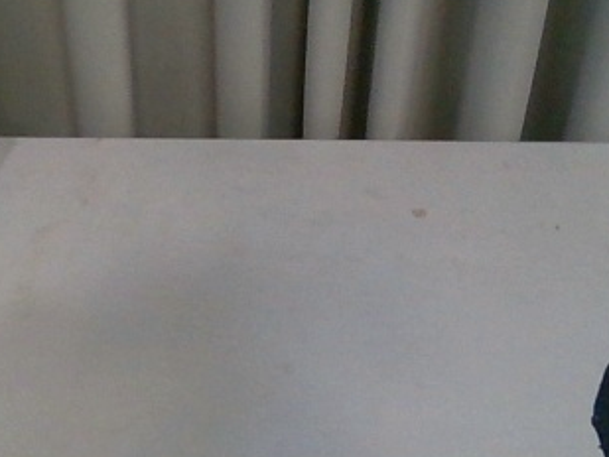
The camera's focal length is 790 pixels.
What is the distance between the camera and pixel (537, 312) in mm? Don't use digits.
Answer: four hundred one millimetres
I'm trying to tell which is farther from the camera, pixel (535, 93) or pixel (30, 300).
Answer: pixel (535, 93)
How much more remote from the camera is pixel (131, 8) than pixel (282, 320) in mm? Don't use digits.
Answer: one hundred forty-nine millimetres
